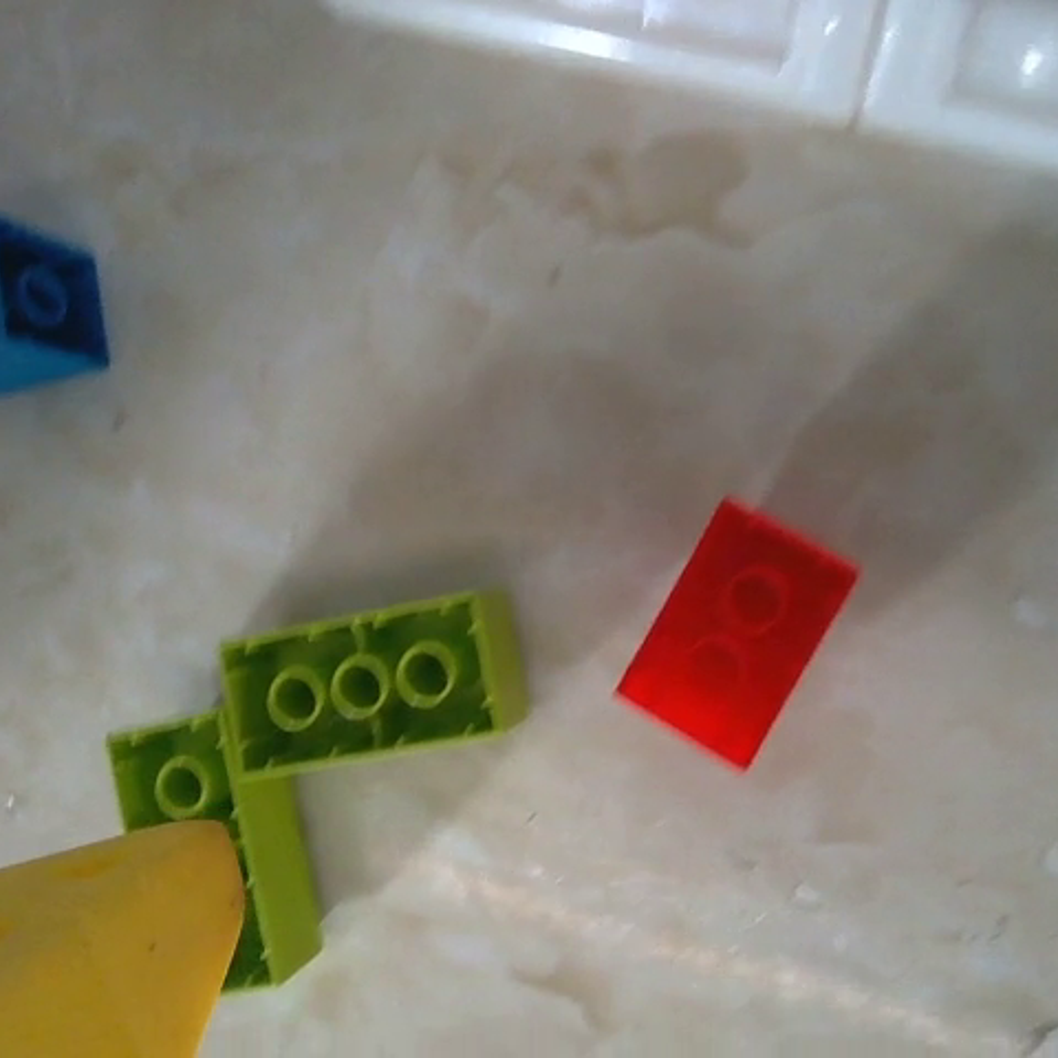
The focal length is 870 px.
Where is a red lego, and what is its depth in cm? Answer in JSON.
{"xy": [752, 607], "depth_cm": 17.9}
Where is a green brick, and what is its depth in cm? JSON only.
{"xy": [424, 673], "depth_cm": 19.5}
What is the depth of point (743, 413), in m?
0.201
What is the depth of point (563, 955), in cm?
20.6
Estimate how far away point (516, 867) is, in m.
0.208
